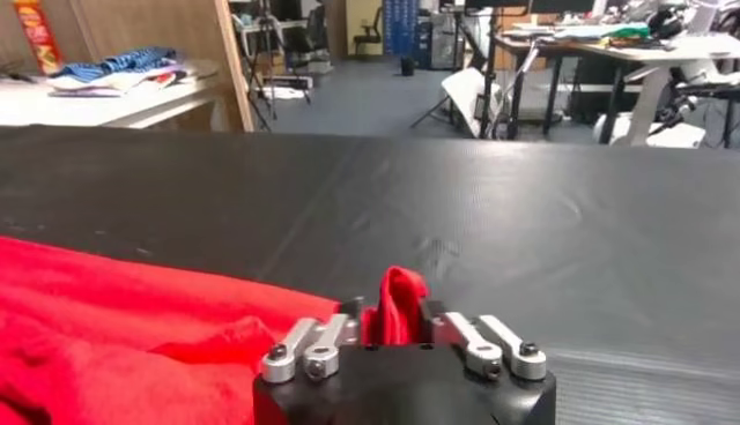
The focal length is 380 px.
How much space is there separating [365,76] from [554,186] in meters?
5.393

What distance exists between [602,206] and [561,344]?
0.187 m

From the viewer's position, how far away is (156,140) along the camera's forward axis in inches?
21.64

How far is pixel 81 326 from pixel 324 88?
496.5 cm

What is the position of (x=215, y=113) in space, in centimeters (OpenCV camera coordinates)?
(-47.6, -31.9, 115.3)

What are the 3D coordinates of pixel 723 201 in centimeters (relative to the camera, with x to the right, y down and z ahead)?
(31.6, -1.5, 33.9)

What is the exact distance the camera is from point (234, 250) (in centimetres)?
30.1

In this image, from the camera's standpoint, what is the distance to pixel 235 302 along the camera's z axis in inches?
8.67

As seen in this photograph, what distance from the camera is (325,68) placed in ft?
18.137

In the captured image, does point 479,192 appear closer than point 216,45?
Yes

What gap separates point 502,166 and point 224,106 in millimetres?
997

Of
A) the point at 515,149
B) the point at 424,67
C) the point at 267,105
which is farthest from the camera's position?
the point at 424,67

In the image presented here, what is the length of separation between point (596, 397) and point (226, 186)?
0.365m

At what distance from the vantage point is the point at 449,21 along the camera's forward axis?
17.764 feet

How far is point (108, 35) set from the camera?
128.8 centimetres

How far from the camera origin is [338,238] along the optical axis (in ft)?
1.020

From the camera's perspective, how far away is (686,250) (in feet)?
0.918

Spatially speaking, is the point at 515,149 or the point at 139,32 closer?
the point at 515,149

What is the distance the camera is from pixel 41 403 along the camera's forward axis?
0.566 feet

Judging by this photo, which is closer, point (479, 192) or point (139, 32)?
point (479, 192)

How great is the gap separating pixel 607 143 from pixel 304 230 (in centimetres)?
216.3

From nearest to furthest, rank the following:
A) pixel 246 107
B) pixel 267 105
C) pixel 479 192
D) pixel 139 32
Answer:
pixel 479 192, pixel 246 107, pixel 139 32, pixel 267 105

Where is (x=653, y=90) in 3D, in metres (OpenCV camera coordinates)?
(0.967, -0.439, 1.294)
